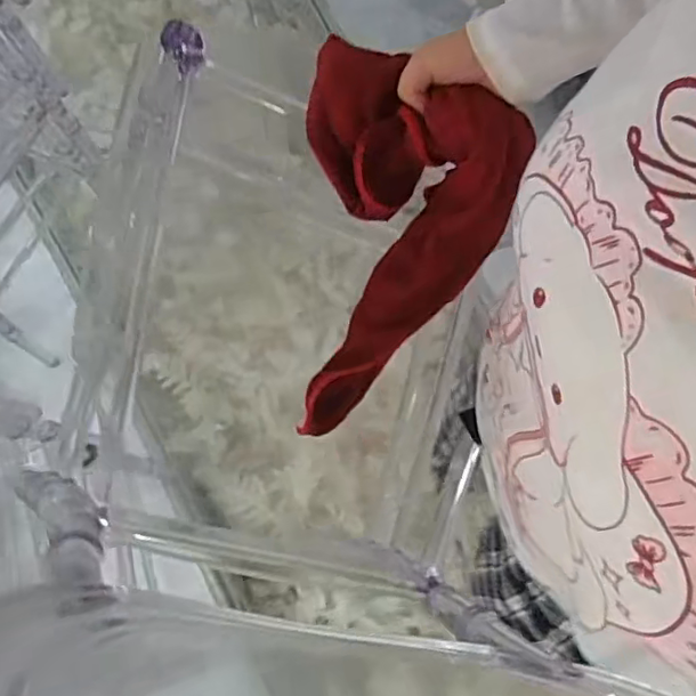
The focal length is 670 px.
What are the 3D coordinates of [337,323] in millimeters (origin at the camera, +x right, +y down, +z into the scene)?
(-25, -56, 1529)

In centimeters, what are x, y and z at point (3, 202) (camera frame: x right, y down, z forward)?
(-69.3, -29.3, 134.4)

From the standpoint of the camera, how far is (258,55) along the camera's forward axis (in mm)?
1724

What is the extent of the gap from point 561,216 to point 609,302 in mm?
43

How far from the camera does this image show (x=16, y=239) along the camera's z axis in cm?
139.3

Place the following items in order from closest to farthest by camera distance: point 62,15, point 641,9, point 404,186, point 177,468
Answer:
point 641,9 < point 404,186 < point 177,468 < point 62,15

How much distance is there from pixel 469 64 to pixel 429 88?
1.21 inches

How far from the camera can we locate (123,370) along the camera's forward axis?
1.470 m

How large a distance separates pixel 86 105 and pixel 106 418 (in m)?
0.850

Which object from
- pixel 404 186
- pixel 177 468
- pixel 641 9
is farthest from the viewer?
pixel 177 468

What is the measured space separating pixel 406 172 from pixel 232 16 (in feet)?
5.009

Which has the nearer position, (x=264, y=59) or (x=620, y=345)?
(x=620, y=345)

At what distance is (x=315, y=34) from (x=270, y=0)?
9.18 inches

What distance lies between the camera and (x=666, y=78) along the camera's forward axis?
0.235 meters

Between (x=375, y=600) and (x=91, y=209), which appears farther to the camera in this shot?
(x=91, y=209)

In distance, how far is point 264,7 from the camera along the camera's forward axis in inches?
73.76

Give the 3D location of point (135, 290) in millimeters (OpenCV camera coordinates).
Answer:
(-481, -130, 1508)

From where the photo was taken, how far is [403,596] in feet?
1.649

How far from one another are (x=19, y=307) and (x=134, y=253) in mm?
267

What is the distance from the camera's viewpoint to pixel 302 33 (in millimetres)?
1770

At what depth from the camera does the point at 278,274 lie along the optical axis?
63.56 inches

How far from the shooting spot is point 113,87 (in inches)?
65.59
